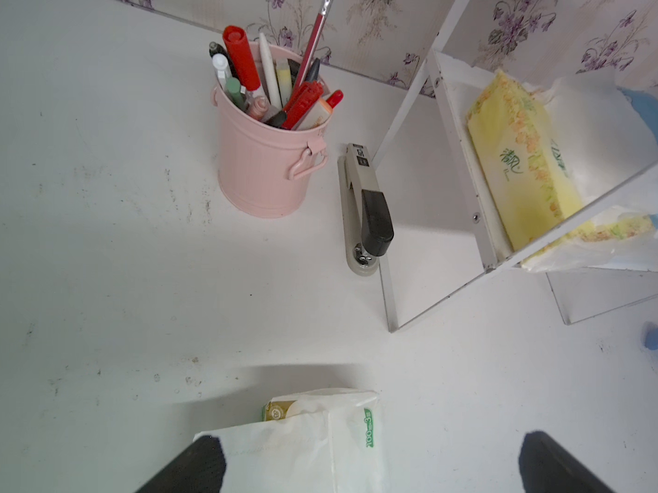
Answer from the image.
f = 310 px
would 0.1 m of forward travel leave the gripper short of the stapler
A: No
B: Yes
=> B: Yes
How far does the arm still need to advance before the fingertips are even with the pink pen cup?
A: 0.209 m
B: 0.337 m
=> A: 0.209 m
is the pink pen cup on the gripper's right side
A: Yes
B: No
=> B: No
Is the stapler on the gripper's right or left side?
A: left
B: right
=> A: left
